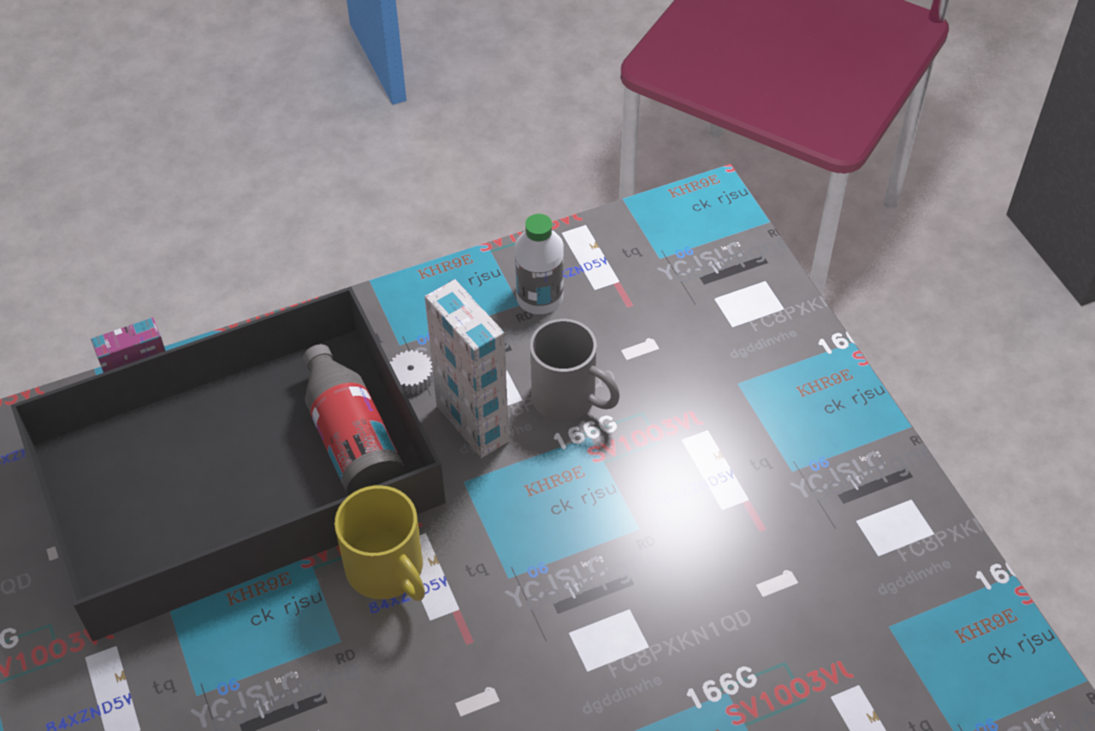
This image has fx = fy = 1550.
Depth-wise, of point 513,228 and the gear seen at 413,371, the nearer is the gear seen at 413,371.
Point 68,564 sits 1.55 m from the camera.
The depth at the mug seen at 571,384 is 1.65 m.
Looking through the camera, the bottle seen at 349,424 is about 1.62 m away.
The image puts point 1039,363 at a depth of 2.78 m.
